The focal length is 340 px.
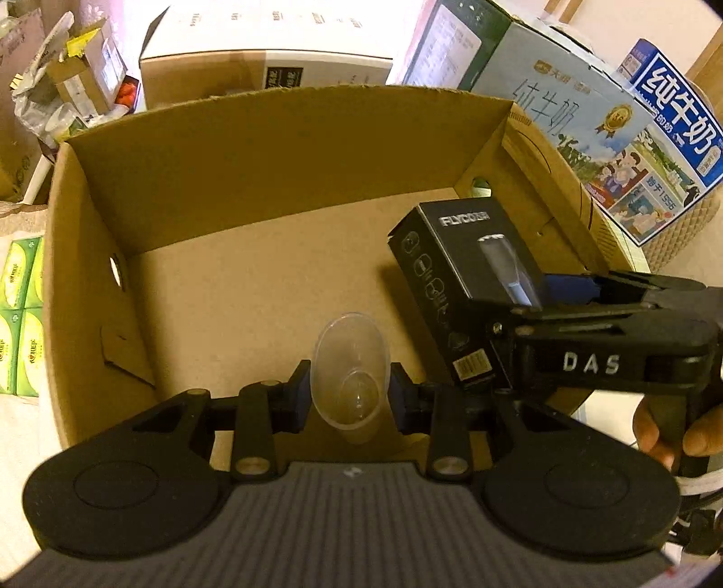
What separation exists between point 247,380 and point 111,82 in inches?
31.01

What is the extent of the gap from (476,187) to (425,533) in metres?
0.332

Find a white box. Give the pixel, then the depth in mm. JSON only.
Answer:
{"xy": [270, 40], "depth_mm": 179}

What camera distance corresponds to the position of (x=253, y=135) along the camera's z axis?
0.595 feet

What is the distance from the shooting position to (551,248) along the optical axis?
0.255 m

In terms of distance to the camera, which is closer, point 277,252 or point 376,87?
point 376,87

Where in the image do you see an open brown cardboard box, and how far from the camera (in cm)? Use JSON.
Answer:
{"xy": [270, 158], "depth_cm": 20.6}

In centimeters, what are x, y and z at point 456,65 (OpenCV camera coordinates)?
(9.1, -19.7, 24.1)

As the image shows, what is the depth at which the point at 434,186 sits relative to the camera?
331 mm

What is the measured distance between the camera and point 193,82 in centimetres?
17.6

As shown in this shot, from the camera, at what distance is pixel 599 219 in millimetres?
203

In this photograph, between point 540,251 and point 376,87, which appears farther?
point 540,251

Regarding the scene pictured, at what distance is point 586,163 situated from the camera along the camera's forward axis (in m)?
0.336

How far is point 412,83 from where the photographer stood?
327 millimetres

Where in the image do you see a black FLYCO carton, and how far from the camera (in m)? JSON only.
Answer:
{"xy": [457, 271], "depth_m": 0.171}

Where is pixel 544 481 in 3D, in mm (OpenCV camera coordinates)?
(37, 37, 49)

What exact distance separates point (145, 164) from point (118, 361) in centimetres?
11.1

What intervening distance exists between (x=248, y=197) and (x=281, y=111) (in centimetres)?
7.9

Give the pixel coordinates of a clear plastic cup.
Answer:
(348,362)

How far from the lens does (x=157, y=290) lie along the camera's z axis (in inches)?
8.83
